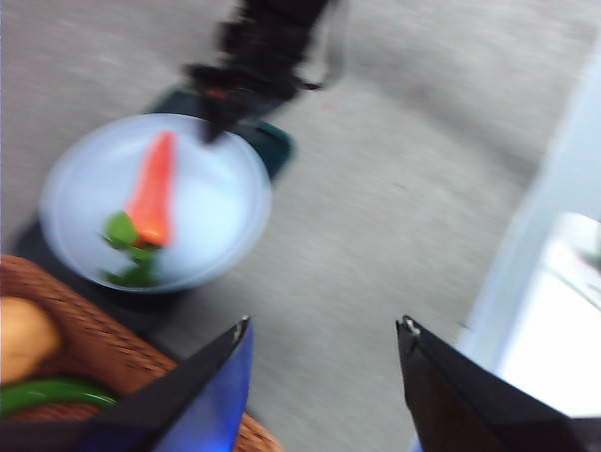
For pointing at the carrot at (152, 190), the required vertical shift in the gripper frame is down.
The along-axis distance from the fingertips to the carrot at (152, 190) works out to 11.6 in.
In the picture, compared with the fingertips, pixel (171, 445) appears lower.
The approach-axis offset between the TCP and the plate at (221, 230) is 12.3 in.
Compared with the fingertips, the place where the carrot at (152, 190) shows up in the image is higher.
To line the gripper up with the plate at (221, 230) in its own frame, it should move 4.2 in left and 3.0 in down.
